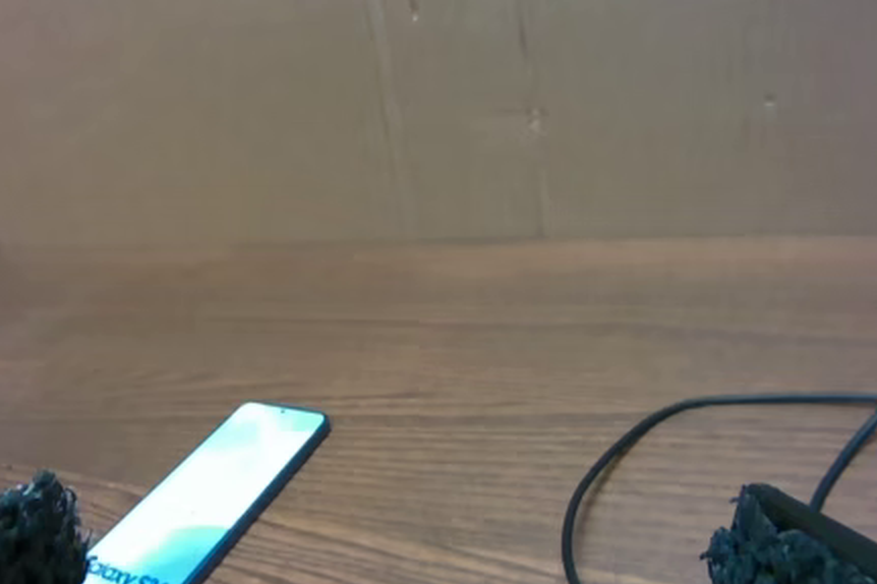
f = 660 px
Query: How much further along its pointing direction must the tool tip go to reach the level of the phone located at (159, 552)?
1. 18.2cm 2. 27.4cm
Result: 1. 18.2cm
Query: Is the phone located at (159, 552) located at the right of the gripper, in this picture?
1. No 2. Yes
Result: 1. No
